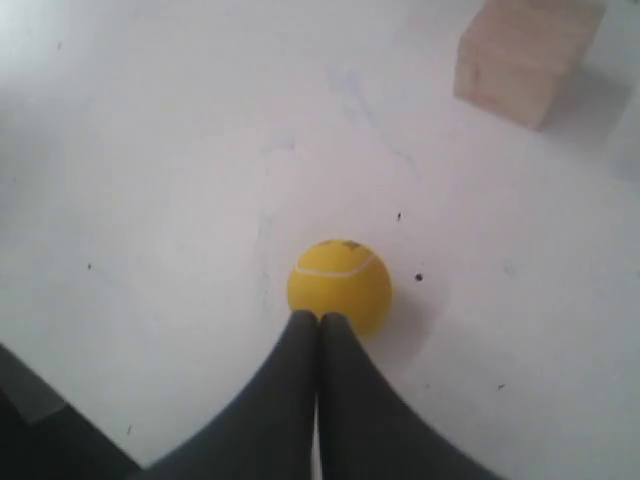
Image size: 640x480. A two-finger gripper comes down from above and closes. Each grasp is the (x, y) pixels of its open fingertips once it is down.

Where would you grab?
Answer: [[283, 328], [396, 250]]

